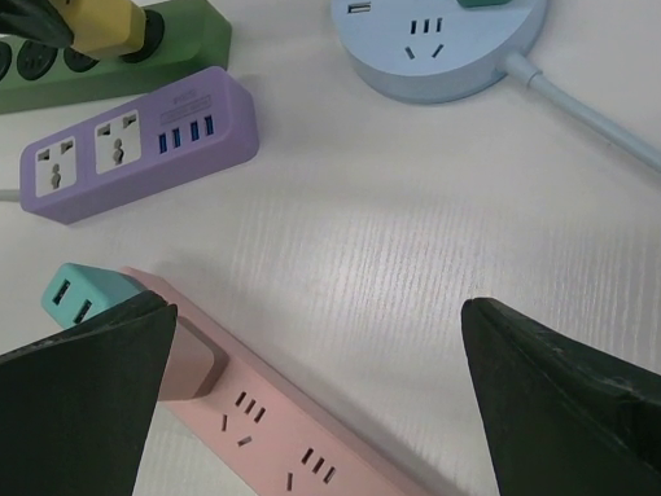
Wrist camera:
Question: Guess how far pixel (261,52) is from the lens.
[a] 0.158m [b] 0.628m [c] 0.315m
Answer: [c] 0.315m

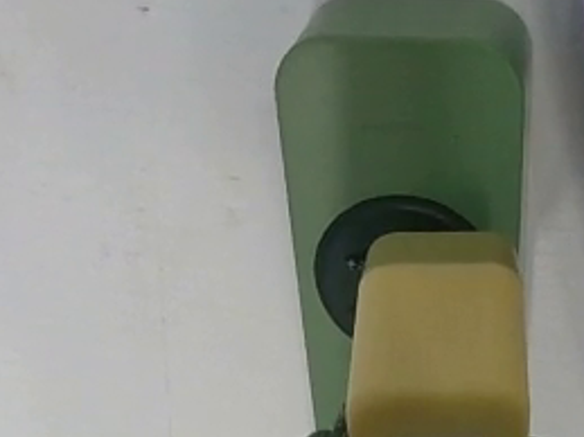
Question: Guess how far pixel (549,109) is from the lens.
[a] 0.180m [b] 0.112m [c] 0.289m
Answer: [a] 0.180m

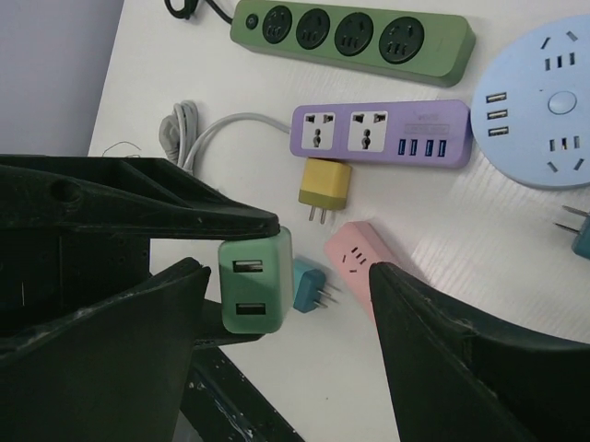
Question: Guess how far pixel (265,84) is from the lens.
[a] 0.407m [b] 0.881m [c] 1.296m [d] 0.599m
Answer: [a] 0.407m

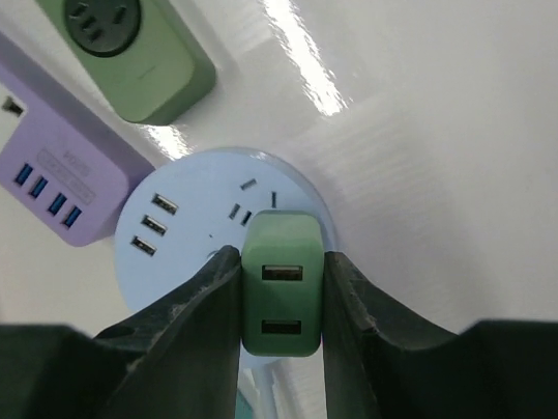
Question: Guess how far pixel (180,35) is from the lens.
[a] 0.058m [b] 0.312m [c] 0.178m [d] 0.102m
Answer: [c] 0.178m

